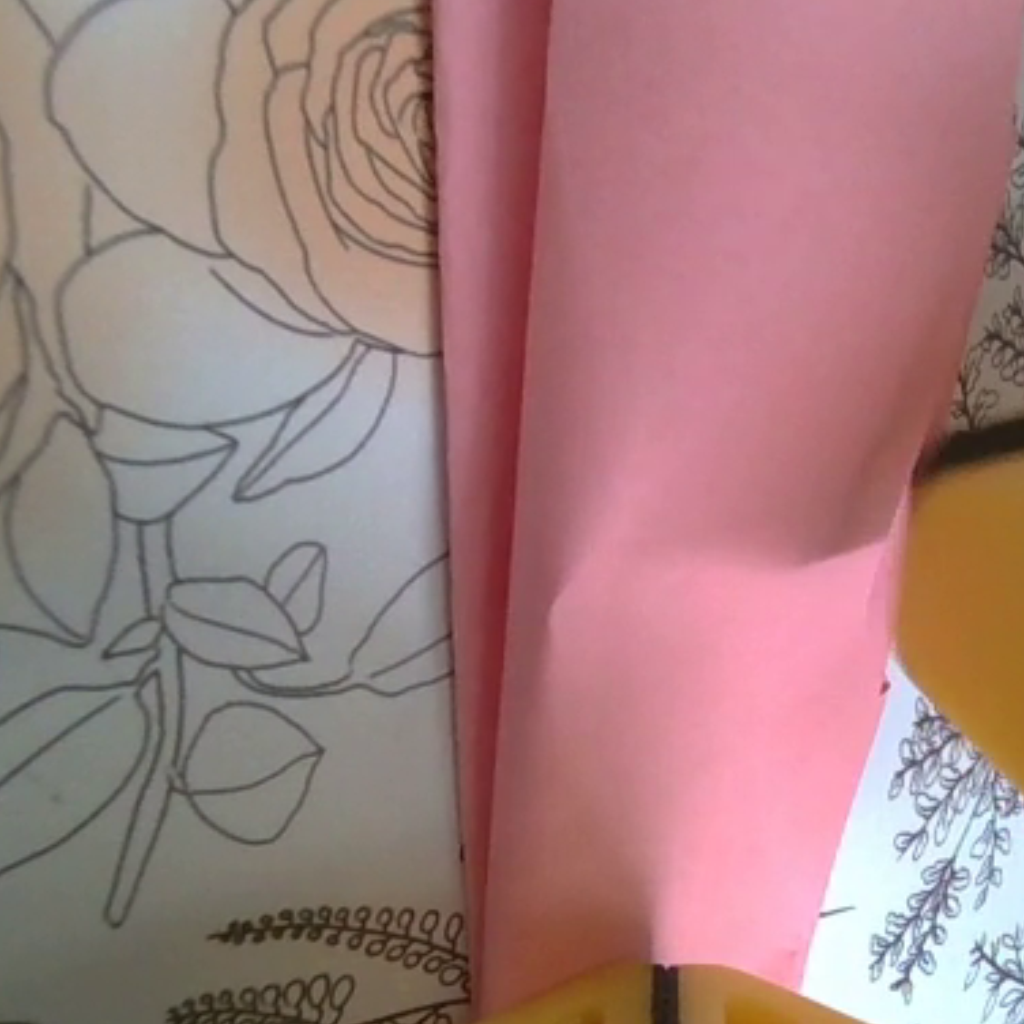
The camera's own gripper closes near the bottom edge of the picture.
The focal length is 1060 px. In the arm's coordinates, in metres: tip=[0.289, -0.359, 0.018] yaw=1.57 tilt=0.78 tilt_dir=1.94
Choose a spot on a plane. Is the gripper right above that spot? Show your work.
Plane: pixel (690, 461)
Where the gripper would land: (638, 1000)
Offset right in the picture ≈ -0.001 m
Offset up in the picture ≈ 0.048 m
Picture right, in the arm's axes = (cos(yaw), sin(yaw)) = (cos(1.57), sin(1.57)) = (0.001, 1.000)
Picture up, in the arm's axes = (-sin(yaw), cos(yaw)) = (-1.000, 0.001)
Move = offset right × picture right + offset up × picture up = -0.001 × (0.001, 1.000) + 0.048 × (-1.000, 0.001) = (-0.048, -0.001) m
New position = tip + move = (0.289, -0.359) + (-0.048, -0.001) = (0.241, -0.360) m
Distance to move = √((-0.048)² + (-0.001)²) = 0.048 m
Lined up (within 0.02 m)? 0.048 ≥ 0.02, so no
